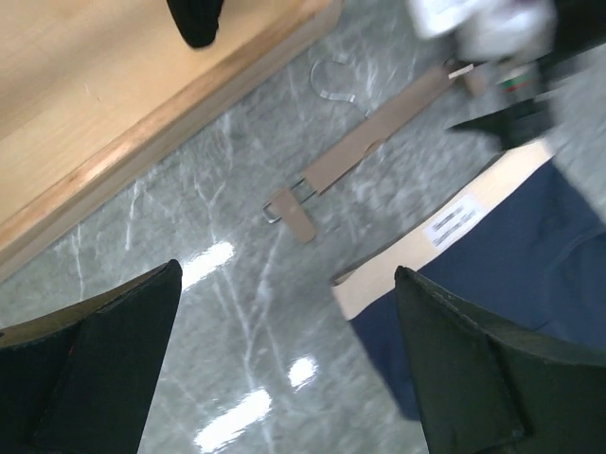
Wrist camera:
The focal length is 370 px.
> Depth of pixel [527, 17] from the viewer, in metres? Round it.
0.15 metres, roughly.
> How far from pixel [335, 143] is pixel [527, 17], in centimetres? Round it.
Roughly 23 centimetres.
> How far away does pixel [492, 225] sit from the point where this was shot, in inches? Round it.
Maybe 15 inches.
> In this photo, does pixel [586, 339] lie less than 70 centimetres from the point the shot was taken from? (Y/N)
Y.
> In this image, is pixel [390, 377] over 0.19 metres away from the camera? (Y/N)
Y.
